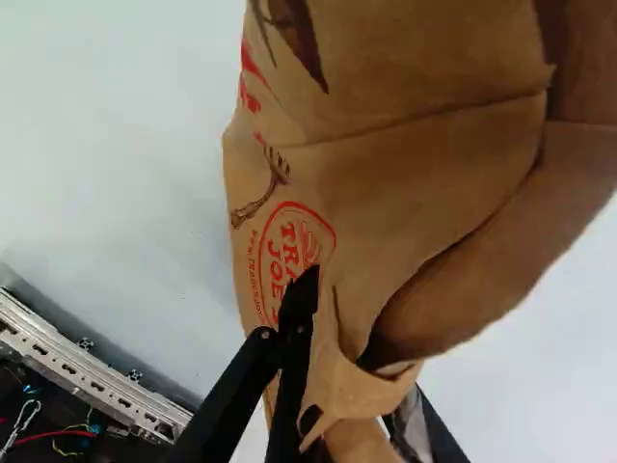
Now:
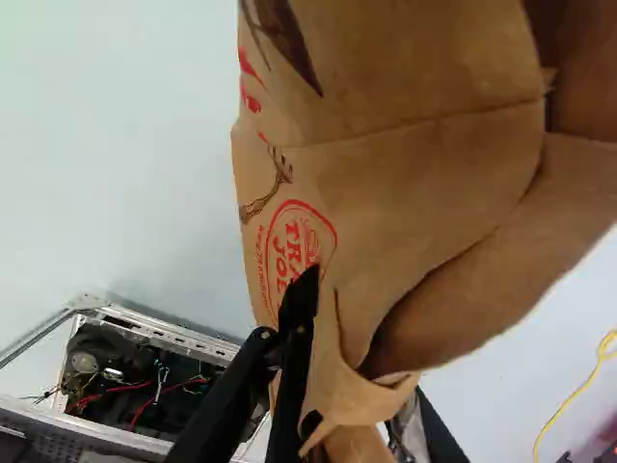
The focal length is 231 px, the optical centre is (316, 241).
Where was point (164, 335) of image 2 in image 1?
[48, 355]
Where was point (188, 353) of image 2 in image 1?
[75, 392]
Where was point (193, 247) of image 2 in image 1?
[137, 241]
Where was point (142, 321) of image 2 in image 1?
[21, 325]
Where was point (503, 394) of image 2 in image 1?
out of view
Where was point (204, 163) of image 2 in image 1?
[195, 127]
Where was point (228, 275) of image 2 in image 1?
[177, 295]
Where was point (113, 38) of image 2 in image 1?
out of view
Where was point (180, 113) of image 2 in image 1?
[184, 36]
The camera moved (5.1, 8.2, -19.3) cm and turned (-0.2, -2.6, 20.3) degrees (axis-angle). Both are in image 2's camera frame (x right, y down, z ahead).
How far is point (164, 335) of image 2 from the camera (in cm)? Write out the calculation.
Same point in image 1: (48, 355)
Lens distortion: too large to triangulate
Depth by eye ≈ 55.3 cm
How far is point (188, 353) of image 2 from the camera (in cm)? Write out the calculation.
Same point in image 1: (75, 392)
Lens distortion: too large to triangulate
Depth by eye ≈ 56.0 cm
